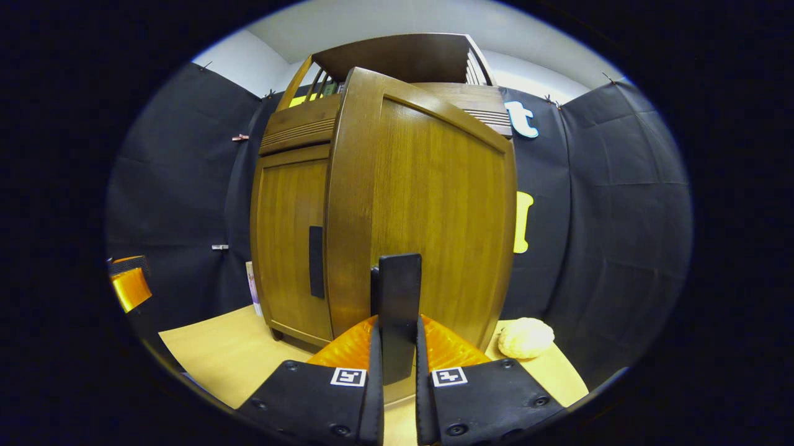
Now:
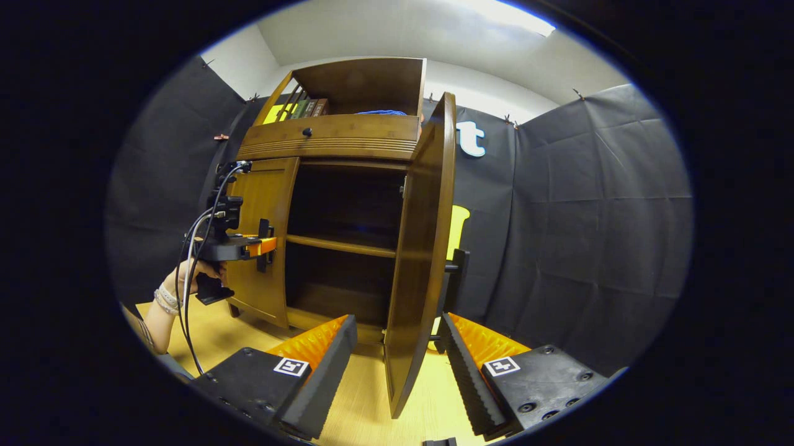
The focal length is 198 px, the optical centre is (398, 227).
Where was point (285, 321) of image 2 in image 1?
hidden
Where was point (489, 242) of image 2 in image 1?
[553, 231]
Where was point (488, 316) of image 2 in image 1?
[550, 310]
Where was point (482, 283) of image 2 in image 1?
[547, 275]
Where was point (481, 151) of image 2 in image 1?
[534, 132]
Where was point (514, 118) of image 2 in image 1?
[555, 98]
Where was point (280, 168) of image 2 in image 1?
[324, 156]
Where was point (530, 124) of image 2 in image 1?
[572, 105]
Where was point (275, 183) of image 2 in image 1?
[320, 175]
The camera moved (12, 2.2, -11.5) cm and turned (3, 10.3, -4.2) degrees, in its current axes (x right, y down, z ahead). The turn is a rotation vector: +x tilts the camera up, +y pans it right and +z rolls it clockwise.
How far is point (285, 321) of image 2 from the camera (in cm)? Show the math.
Match in image 1: hidden, so can't triangulate
Depth ≈ 43.6 cm
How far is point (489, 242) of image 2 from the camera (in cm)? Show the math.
Match in image 1: (553, 231)
Lens distortion: too large to triangulate
Depth ≈ 102.2 cm
